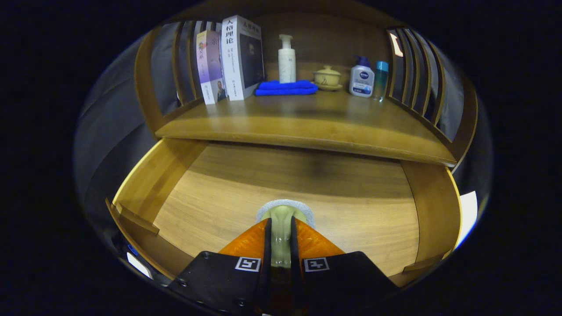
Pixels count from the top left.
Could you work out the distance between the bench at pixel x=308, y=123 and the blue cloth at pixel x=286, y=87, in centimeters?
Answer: About 16.7cm.
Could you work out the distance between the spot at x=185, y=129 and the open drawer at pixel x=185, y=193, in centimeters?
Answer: About 14.1cm.
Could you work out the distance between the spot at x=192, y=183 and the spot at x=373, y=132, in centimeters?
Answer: About 33.4cm.
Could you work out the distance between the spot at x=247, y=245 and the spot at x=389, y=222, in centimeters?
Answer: About 22.2cm.
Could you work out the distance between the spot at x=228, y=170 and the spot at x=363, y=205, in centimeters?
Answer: About 26.2cm.
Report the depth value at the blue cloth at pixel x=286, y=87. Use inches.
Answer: About 11.0in.
